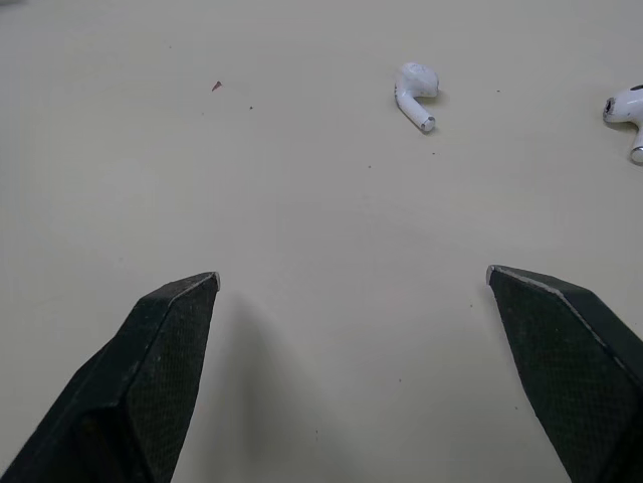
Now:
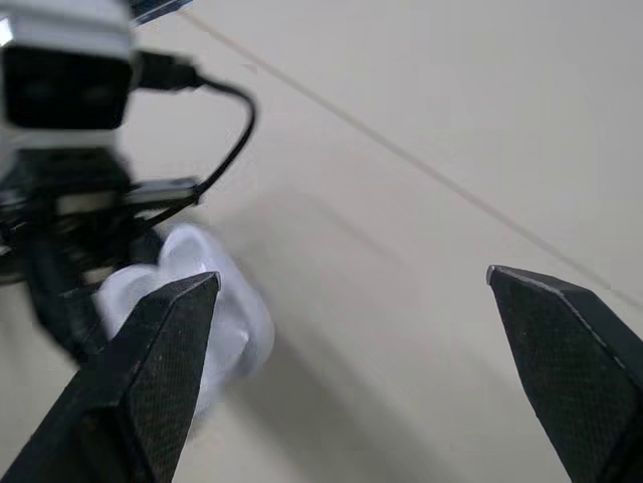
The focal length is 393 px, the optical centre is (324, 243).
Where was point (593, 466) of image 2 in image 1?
on the gripper
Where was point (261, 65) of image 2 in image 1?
out of view
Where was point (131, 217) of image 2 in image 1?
out of view
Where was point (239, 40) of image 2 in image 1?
out of view
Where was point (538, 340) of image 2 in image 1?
on the gripper
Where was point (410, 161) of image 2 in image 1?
out of view
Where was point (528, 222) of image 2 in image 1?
out of view
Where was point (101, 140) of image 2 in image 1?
out of view
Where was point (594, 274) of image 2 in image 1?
out of view
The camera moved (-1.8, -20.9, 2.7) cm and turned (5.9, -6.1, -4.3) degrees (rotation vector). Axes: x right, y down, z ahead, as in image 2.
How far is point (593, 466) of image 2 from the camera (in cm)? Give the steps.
Same point in image 1: it moves with the camera, so can't triangulate
Depth ≈ 6.4 cm
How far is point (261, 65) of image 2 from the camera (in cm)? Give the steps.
Same point in image 1: out of view, so can't triangulate
Depth ≈ 44.8 cm
